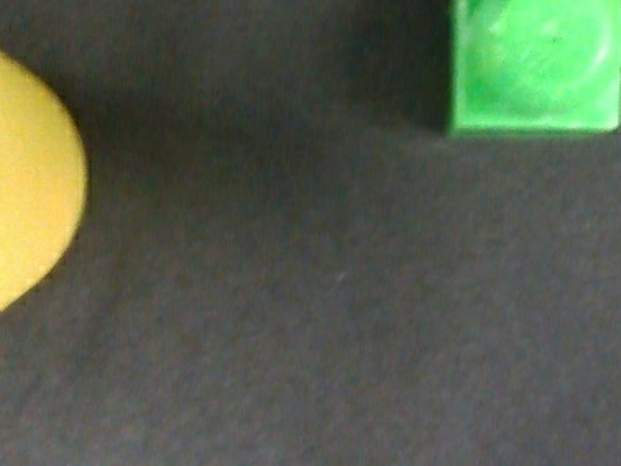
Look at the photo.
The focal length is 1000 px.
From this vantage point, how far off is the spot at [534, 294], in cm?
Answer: 22.2 centimetres.
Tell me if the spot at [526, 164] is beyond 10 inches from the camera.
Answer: No.
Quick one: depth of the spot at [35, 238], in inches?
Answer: 7.6 inches.
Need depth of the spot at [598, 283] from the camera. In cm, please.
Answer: 22.0 centimetres.
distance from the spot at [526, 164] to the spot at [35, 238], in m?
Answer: 0.104 metres.
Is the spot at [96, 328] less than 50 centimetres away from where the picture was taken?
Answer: Yes.
